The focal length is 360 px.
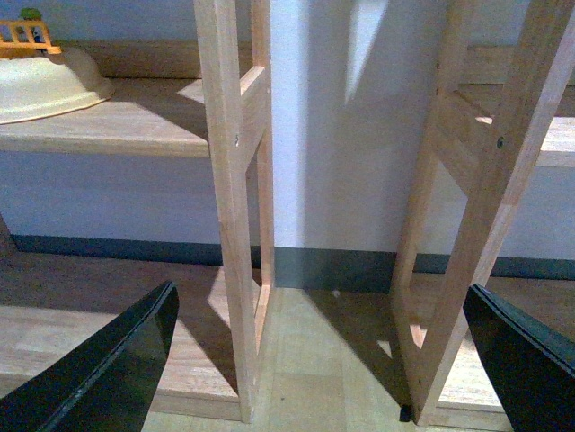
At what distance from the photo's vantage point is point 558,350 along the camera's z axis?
71mm

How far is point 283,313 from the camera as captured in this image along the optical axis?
0.76 meters

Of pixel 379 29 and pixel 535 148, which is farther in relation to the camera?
pixel 379 29

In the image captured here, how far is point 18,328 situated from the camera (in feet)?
2.09

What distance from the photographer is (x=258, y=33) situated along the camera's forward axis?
0.48m

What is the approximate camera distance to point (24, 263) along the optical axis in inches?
31.42

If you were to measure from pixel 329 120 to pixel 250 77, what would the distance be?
0.682 feet

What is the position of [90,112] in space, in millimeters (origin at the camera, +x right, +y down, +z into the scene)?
(-220, -122, 398)

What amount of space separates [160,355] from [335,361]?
2.072 ft

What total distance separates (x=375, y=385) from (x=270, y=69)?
0.56 metres

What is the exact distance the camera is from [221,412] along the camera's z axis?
0.57 m

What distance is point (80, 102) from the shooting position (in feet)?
1.33

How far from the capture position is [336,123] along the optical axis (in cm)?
59.7

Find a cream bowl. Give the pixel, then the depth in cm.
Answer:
(45, 83), 37.7 cm

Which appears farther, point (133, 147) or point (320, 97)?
point (320, 97)

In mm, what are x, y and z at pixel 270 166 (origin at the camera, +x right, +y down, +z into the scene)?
(-27, -91, 597)

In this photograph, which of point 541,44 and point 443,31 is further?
point 443,31

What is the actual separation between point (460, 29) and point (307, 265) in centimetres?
50.7
